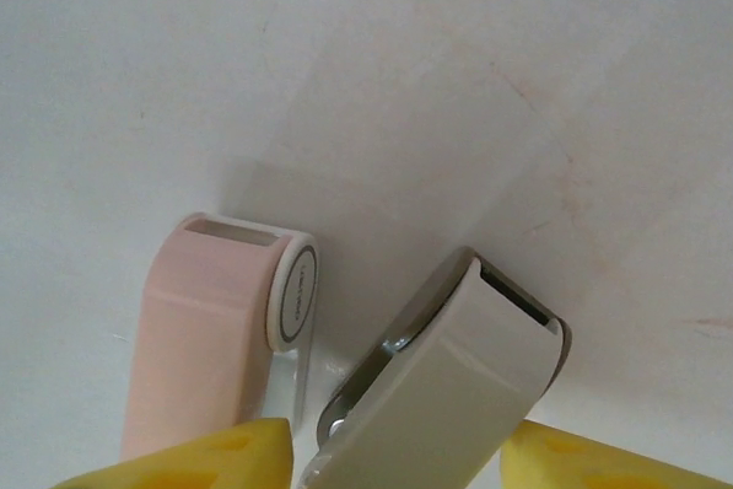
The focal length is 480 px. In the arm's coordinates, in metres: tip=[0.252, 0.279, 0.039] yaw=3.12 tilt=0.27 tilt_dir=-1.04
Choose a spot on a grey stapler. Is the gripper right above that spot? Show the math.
Grey stapler: at (431, 430)
Going straight down, the gripper lands at: (397, 441)
Offset right in the image ≈ 0.008 m
Offset up in the image ≈ 0.008 m
Image right, in the arm's axes = (cos(yaw), sin(yaw)) = (cos(3.12), sin(3.12)) = (-1.000, 0.022)
Image up, in the arm's axes = (-sin(yaw), cos(yaw)) = (-0.022, -1.000)
Move = offset right × image right + offset up × image up = 0.008 × (-1.000, 0.022) + 0.008 × (-0.022, -1.000) = (-0.008, -0.008) m
New position = tip + move = (0.252, 0.279) + (-0.008, -0.008) = (0.244, 0.271) m
Length of the move = √((-0.008)² + (-0.008)²) = 0.011 m
Lined up (within 0.02 m)? 0.011 < 0.02, so yes
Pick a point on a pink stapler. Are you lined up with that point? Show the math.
Pink stapler: at (201, 343)
Going straight down, the gripper lands at: (397, 441)
Offset right in the image ≈ -0.034 m
Offset up in the image ≈ 0.021 m
Image right, in the arm's axes = (cos(yaw), sin(yaw)) = (cos(3.12), sin(3.12)) = (-1.000, 0.022)
Image up, in the arm's axes = (-sin(yaw), cos(yaw)) = (-0.022, -1.000)
Move = offset right × image right + offset up × image up = -0.034 × (-1.000, 0.022) + 0.021 × (-0.022, -1.000) = (0.034, -0.022) m
New position = tip + move = (0.252, 0.279) + (0.034, -0.022) = (0.286, 0.257) m
Length of the move = √(0.034² + (-0.022)²) = 0.040 m
Lined up (within 0.02 m)? 0.040 ≥ 0.02, so no
